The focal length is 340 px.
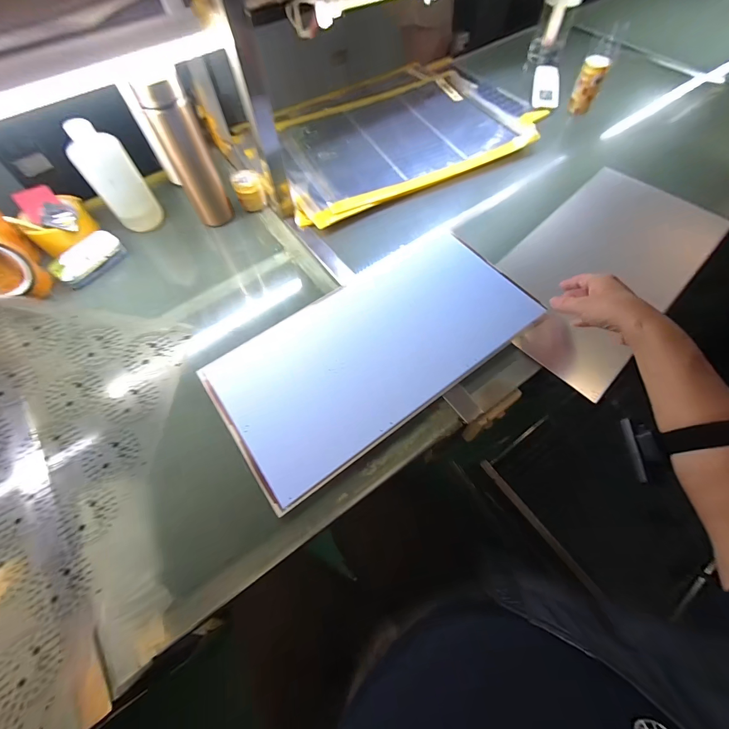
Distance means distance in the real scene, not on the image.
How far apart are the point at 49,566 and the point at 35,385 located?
0.166 meters

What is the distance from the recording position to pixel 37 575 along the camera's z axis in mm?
280

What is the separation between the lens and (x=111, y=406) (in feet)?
1.090

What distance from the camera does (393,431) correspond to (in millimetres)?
445

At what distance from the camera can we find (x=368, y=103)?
33.26 inches

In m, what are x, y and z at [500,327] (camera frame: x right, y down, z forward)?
(0.205, -0.056, 0.510)

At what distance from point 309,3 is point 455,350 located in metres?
0.503

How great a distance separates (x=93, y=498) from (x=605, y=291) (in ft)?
1.898

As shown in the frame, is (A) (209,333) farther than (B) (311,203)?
No

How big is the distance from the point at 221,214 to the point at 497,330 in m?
0.535

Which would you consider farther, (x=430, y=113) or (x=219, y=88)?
(x=430, y=113)

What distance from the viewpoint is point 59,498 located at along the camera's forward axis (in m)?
0.300

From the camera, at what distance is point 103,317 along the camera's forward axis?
0.371m

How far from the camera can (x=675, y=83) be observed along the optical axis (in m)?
1.017

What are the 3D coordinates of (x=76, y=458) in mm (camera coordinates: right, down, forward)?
(-266, 87, 312)

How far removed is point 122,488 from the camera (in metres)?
0.305

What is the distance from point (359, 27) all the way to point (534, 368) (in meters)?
2.105

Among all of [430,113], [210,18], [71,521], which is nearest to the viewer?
[71,521]

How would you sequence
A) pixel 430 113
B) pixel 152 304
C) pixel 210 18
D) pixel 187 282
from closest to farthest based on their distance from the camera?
pixel 210 18, pixel 152 304, pixel 187 282, pixel 430 113

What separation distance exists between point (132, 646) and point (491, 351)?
55.0cm

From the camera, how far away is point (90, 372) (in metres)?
0.341

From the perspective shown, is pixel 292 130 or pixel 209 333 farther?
pixel 292 130

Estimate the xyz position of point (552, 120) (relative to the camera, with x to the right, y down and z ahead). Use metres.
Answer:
(0.450, -0.585, 0.808)
